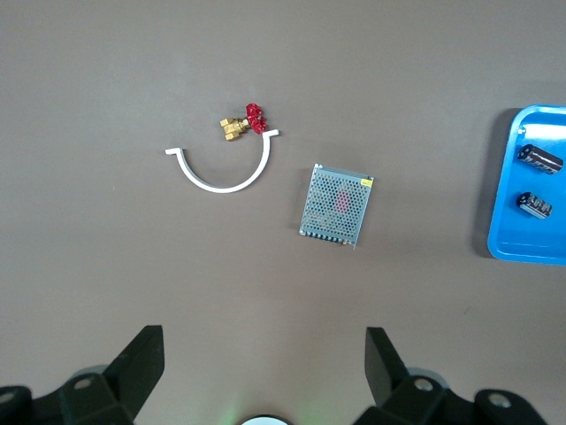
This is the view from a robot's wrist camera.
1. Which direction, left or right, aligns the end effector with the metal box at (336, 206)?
right
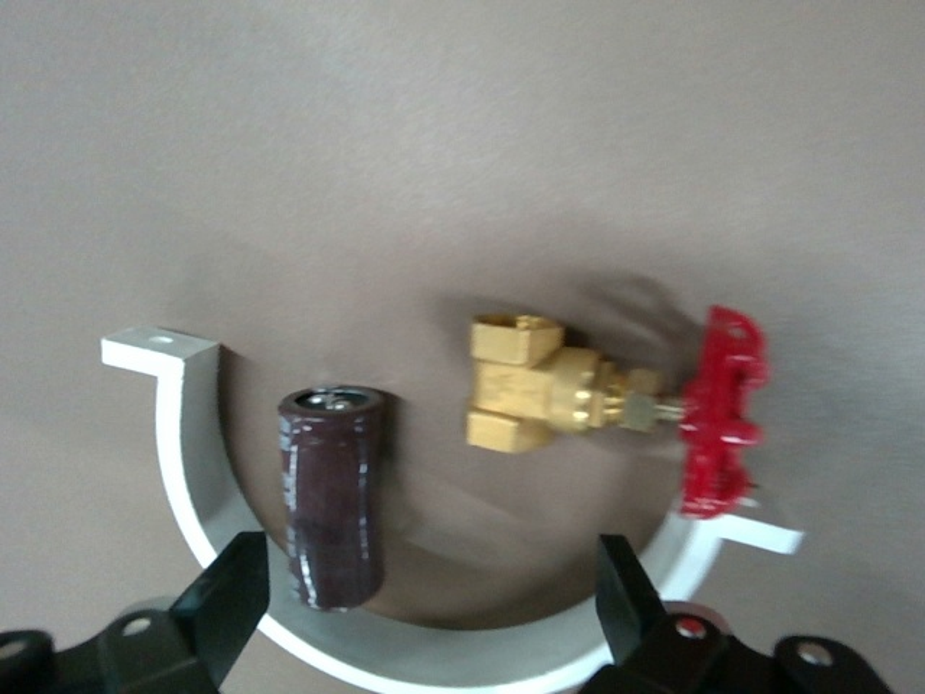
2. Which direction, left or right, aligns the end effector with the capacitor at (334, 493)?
left
